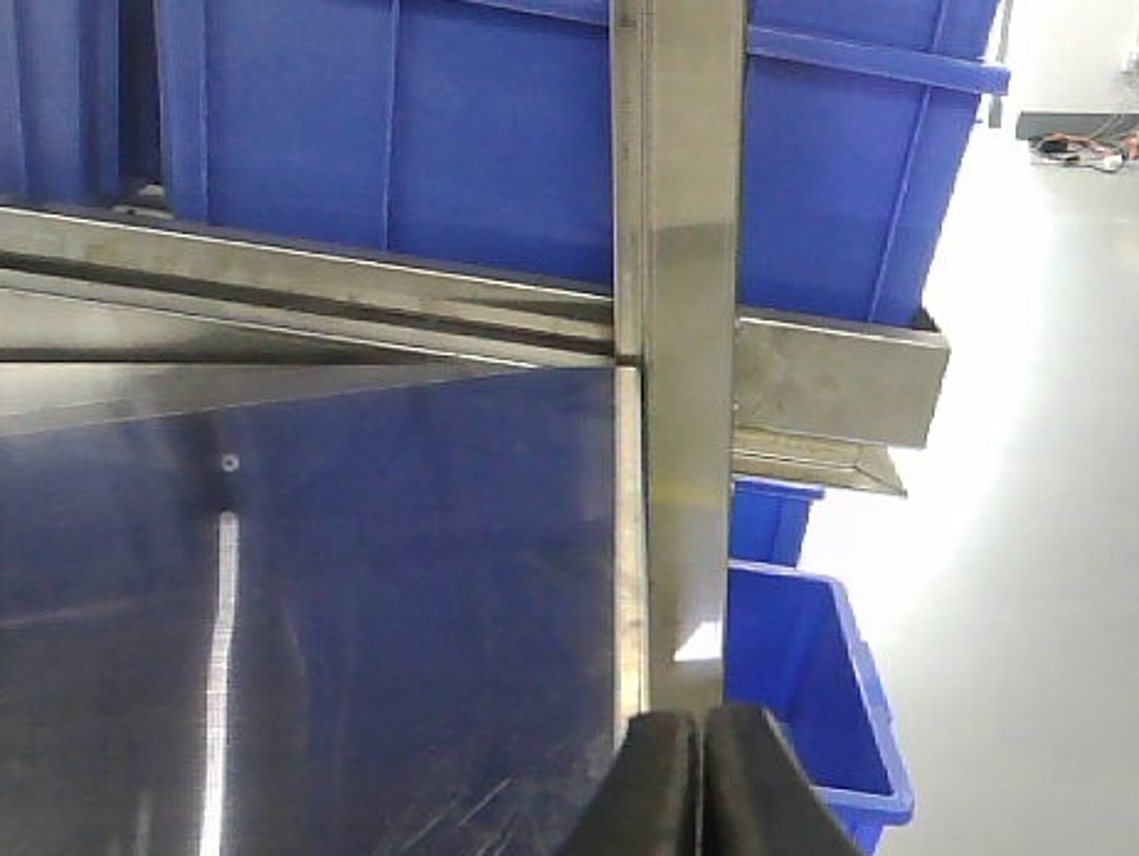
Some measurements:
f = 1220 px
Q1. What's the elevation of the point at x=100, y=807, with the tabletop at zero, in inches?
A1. 0.0

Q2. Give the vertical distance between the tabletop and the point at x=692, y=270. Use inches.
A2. 2.3

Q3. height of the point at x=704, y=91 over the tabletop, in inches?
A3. 5.8

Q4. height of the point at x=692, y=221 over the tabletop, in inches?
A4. 3.3

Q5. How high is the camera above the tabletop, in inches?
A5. 8.9

